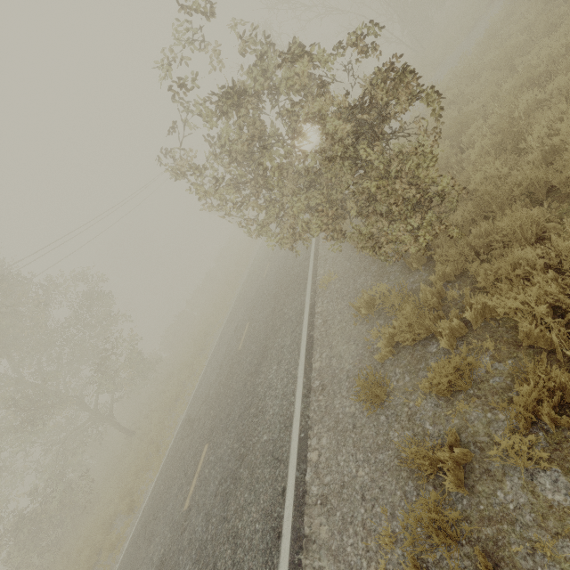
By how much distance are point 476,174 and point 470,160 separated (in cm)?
170

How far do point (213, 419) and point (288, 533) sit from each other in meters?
4.96

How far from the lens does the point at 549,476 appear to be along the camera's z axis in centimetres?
259

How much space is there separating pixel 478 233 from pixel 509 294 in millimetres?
1689

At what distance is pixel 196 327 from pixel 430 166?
21.2 metres

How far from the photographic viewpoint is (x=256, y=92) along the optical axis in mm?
5309

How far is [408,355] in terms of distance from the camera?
4.65 meters

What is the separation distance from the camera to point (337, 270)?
884cm

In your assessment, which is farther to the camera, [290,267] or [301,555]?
[290,267]

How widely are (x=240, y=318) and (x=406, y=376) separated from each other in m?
9.81

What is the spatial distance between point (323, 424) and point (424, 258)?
12.4 feet

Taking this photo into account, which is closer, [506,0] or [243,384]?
[243,384]

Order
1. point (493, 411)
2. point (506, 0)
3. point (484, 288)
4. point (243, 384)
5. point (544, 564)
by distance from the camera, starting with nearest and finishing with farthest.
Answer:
point (544, 564), point (493, 411), point (484, 288), point (243, 384), point (506, 0)

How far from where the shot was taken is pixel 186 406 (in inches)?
487

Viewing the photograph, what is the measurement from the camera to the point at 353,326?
6.37 meters

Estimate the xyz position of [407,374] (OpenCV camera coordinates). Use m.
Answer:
(1.91, 1.39, 4.44)

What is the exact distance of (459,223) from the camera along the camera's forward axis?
17.2 feet

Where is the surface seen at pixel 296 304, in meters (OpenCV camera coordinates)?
(0.36, 0.62, 9.30)

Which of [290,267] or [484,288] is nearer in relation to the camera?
[484,288]

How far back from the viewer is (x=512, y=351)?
3551mm

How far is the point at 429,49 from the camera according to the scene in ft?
56.0

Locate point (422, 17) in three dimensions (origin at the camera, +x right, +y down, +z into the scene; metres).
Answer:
(9.61, -18.69, 19.91)

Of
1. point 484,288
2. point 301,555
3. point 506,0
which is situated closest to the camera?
point 301,555
